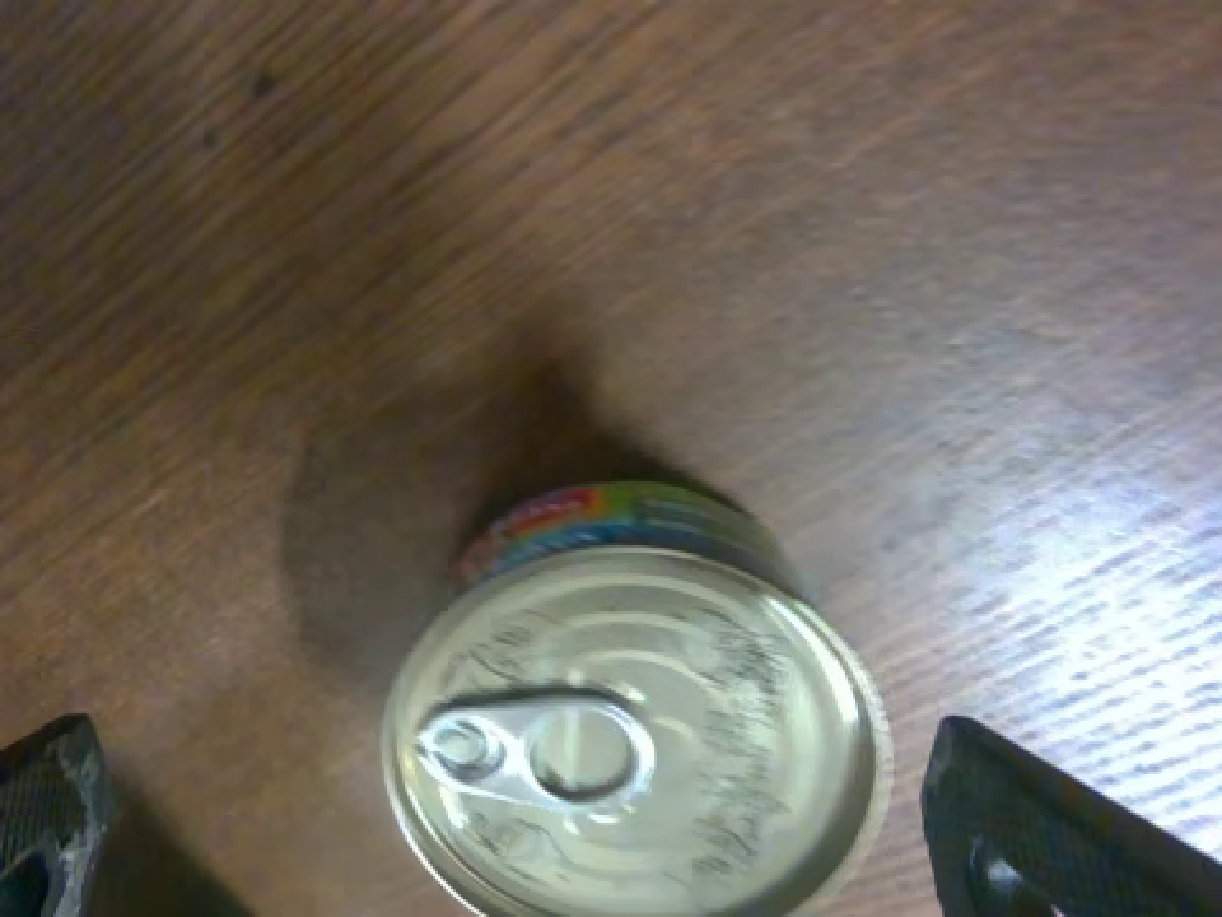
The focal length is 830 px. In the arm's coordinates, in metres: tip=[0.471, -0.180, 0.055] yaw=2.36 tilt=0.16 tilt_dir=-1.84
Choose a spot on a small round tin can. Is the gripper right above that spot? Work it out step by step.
Small round tin can: pixel (640, 739)
Where the gripper would land: (538, 631)
Offset right in the picture ≈ 0.016 m
Offset up in the picture ≈ -0.019 m
Picture right, in the arm's axes = (cos(yaw), sin(yaw)) = (cos(2.36), sin(2.36)) = (-0.710, 0.704)
Picture up, in the arm's axes = (-sin(yaw), cos(yaw)) = (-0.704, -0.710)
Move = offset right * picture right + offset up * picture up = 0.016 * (-0.710, 0.704) + (-0.019) * (-0.704, -0.710) = (0.002, 0.025) m
New position = tip + move = (0.471, -0.180) + (0.002, 0.025) = (0.473, -0.155) m
Distance to move = sqrt(0.002^2 + 0.025^2) = 0.025 m
Lined up (within 0.02 m)? 0.025 >= 0.02, so no
